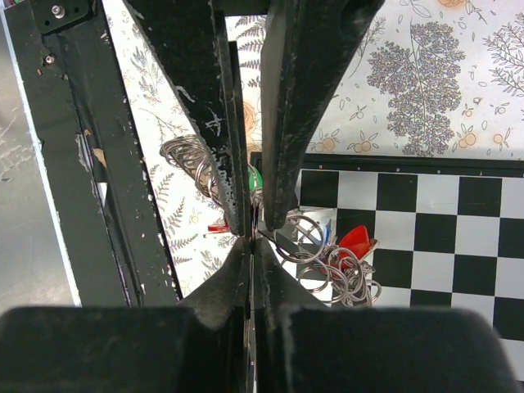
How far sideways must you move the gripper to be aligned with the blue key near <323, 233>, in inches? Right: 2.6 in.
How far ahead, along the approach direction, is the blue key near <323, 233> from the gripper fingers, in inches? 4.2 in.
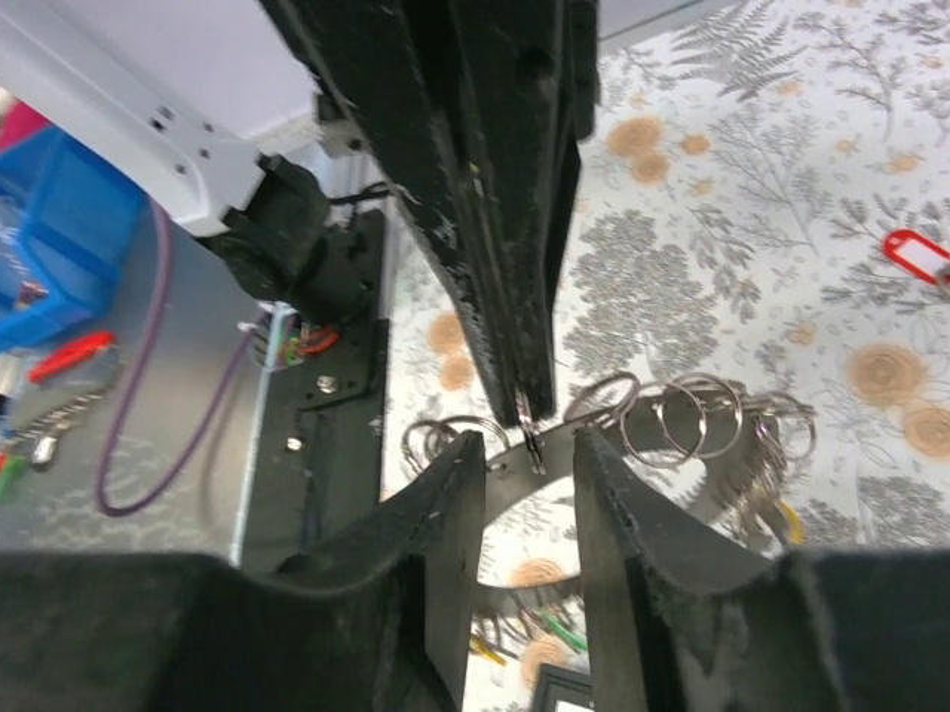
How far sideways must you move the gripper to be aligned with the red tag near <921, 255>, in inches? Right: 9.3 in.
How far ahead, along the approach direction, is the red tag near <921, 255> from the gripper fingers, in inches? 8.5 in.
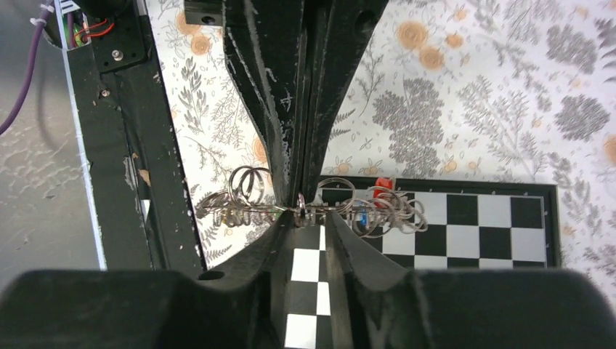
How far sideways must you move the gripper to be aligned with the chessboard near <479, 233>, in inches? Right: 7.5 in.
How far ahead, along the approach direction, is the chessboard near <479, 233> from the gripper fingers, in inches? 3.8 in.
